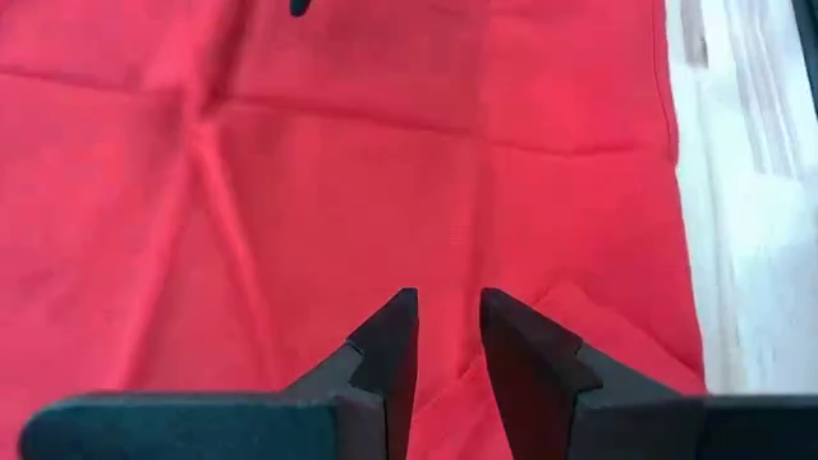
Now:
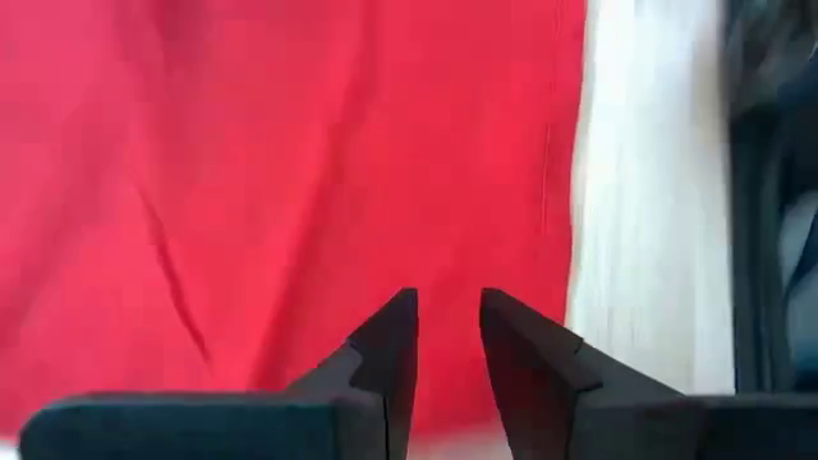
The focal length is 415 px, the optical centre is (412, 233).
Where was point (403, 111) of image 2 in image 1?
[540, 280]
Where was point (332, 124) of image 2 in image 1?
[458, 300]
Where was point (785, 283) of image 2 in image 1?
out of view
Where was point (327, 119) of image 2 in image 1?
[450, 291]
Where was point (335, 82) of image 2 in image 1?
[450, 235]
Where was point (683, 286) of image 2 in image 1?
out of view
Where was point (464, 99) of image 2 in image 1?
[607, 261]
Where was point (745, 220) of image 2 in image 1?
out of view
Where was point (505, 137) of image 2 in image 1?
[659, 315]
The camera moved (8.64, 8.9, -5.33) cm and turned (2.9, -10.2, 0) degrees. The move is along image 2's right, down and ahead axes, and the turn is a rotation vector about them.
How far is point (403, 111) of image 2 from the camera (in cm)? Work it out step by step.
Same point in image 1: (540, 280)
Lens distortion: small
With the camera's turn undone = (540, 280) rotated by (-2.9, 10.2, 0) degrees = (628, 306)
Parallax in x = 628 - 403 = 225 px
Pixels from centre = 628 - 412 = 216 px
Depth = (focal length * move right - pixels from centre * move ahead) / parallax = (415 * 8.64 - 216 * (-5.33)) / 225 = (3585.6 - (-1151.28)) / 225 = 4736.88 / 225 = 21.1 cm
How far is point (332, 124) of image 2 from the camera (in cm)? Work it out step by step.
Same point in image 1: (458, 300)
Lens distortion: small
With the camera's turn undone = (458, 300) rotated by (-2.9, 10.2, 0) degrees = (536, 325)
Parallax in x = 536 - 332 = 204 px
Pixels from centre = 536 - 412 = 124 px
Depth = (focal length * move right - pixels from centre * move ahead) / parallax = (415 * 8.64 - 124 * (-5.33)) / 204 = (3585.6 - (-660.92)) / 204 = 4246.52 / 204 = 20.8 cm
